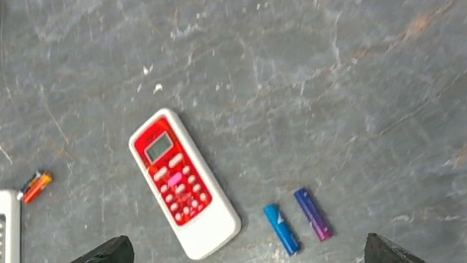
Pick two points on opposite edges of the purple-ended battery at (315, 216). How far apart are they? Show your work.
Actual size ≈ 4.3 cm
Edges: (299, 190), (328, 238)
Size in the image = sqrt((328 - 299)^2 + (238 - 190)^2) = 56 px
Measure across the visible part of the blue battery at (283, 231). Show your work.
Actual size ≈ 4.3 cm
Edges: (268, 205), (296, 252)
Size in the image = sqrt((296 - 268)^2 + (252 - 205)^2) = 55 px
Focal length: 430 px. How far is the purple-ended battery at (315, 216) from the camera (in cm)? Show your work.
Depth = focal length * actual size / size in the image = 430 * 4.3 / 56 = 33.0 cm
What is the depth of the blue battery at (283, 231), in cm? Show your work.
Depth = focal length * actual size / size in the image = 430 * 4.3 / 55 = 33.6 cm
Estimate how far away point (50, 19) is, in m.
0.479
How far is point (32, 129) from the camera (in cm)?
47.4
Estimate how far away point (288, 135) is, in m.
0.345
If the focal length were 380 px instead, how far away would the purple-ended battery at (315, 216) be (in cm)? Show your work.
Depth = focal length * actual size / size in the image = 380 * 4.3 / 56 = 29.2 cm
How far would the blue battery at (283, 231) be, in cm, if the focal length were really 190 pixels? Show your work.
Depth = focal length * actual size / size in the image = 190 * 4.3 / 55 = 14.9 cm
